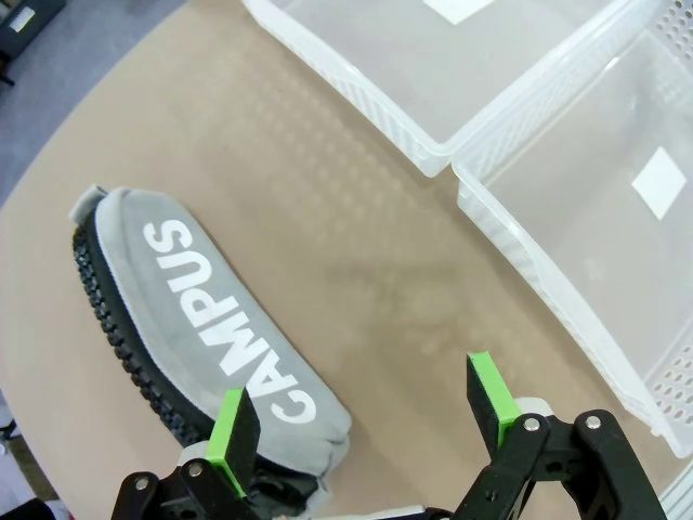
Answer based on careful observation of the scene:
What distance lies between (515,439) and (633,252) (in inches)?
8.25

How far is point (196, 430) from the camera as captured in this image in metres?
0.15

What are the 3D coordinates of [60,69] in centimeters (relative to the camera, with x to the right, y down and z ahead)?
(-146.7, -99.6, 142.9)

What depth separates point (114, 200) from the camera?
18.9cm

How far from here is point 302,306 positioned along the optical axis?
0.811 feet

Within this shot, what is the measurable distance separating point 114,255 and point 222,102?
0.15 m

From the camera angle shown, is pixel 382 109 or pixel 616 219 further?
pixel 616 219

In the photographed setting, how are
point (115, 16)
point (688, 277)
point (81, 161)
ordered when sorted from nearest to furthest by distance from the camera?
point (688, 277) < point (81, 161) < point (115, 16)

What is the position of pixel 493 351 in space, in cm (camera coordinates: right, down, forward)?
(9.0, 5.3, 23.0)

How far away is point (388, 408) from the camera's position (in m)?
0.23

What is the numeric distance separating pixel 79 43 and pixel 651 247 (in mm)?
2280

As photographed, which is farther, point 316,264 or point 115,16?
point 115,16

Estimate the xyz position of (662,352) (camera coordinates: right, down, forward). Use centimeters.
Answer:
(22.3, 6.2, 21.2)

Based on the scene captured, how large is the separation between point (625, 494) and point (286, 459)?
0.14m

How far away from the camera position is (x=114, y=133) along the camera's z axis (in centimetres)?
27.9

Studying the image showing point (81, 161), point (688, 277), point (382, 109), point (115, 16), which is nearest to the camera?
point (382, 109)

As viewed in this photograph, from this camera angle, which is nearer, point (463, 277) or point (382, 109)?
point (382, 109)

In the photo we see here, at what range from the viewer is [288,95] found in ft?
0.86

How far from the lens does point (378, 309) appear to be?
24.1 cm

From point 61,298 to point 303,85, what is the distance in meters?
0.26

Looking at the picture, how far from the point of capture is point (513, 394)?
0.23 meters

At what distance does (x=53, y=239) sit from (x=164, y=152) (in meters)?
0.14

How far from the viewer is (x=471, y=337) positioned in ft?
0.76
